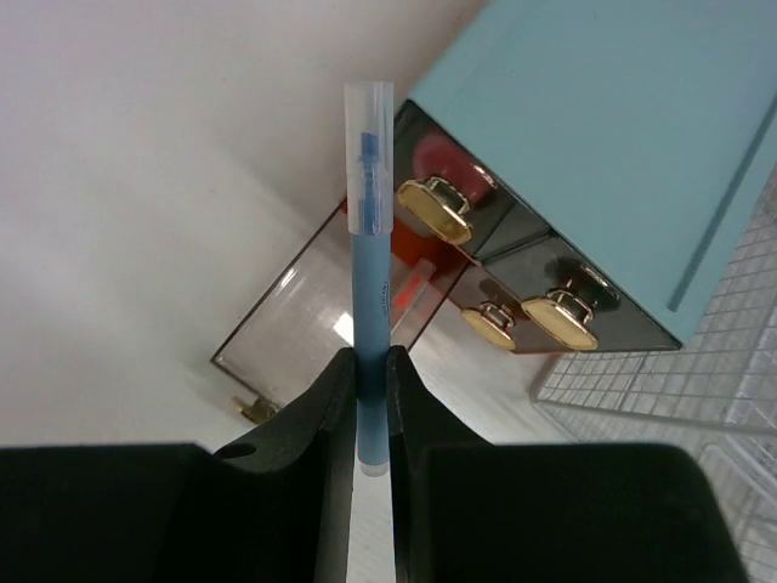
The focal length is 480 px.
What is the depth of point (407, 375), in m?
0.115
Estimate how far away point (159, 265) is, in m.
0.286
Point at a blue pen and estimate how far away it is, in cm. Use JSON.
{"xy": [368, 100], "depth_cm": 11.6}
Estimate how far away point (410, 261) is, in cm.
33.1
